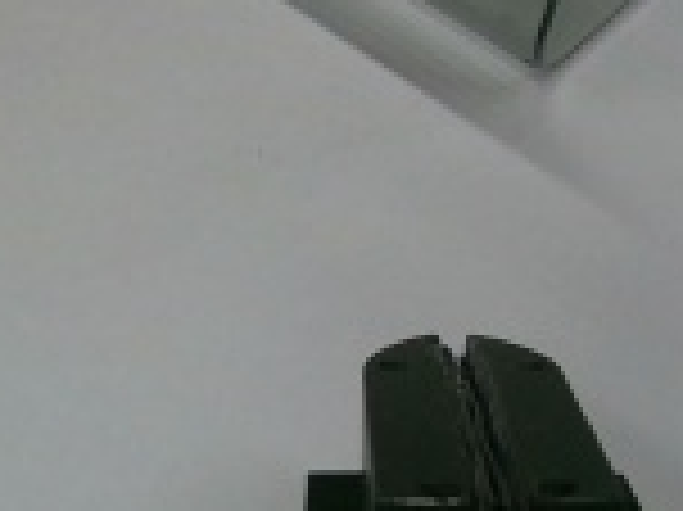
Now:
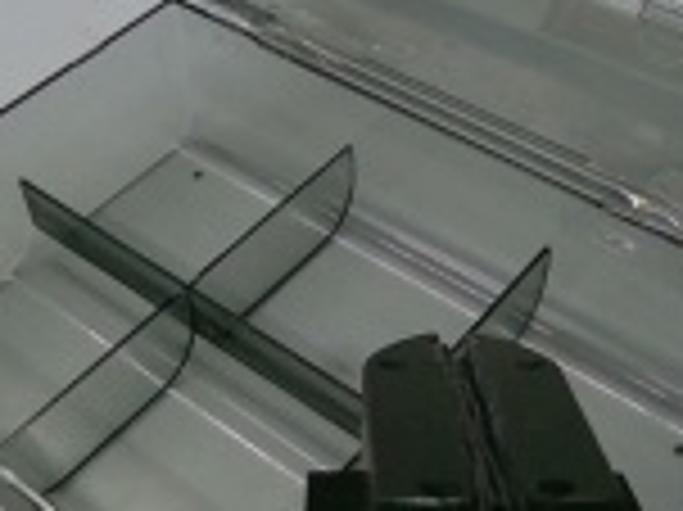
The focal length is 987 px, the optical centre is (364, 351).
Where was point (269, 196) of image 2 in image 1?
out of view
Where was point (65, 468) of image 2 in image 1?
out of view
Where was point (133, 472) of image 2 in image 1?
out of view
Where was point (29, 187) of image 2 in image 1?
out of view
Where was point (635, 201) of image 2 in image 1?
out of view
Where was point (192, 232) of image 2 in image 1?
out of view
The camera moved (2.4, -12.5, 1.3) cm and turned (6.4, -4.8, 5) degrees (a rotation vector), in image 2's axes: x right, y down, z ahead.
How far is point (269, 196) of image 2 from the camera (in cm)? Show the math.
Match in image 1: out of view, so can't triangulate
Depth by eye ≈ 27.4 cm
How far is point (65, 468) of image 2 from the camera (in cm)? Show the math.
Match in image 1: out of view, so can't triangulate
Depth by eye ≈ 22.0 cm
